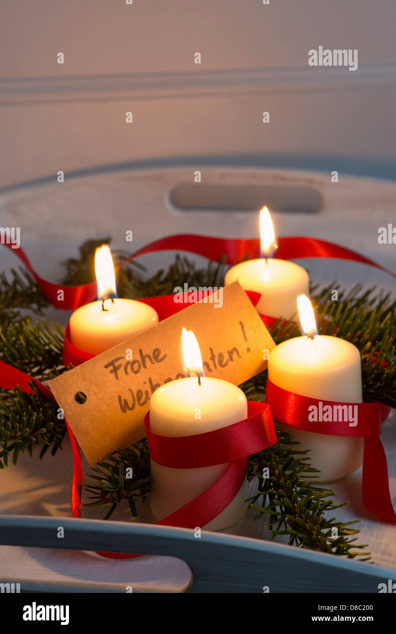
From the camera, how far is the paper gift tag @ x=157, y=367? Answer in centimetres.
53.7
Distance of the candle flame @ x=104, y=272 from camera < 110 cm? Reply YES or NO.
YES
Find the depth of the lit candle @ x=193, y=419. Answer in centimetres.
47.9
